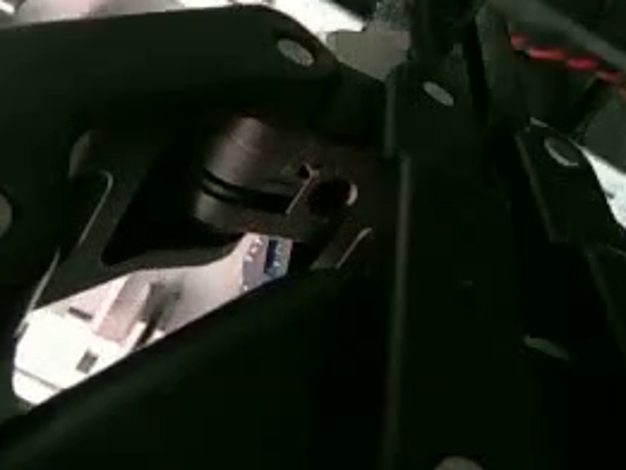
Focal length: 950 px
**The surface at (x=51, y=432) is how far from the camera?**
Around 6.8 cm.

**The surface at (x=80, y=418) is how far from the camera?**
Around 7.0 cm.

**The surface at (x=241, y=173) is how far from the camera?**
Around 11.3 cm.

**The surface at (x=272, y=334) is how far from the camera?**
Around 8.3 cm.

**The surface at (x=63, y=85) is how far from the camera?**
Around 9.2 cm.

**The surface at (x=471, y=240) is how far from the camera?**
Around 9.3 cm.

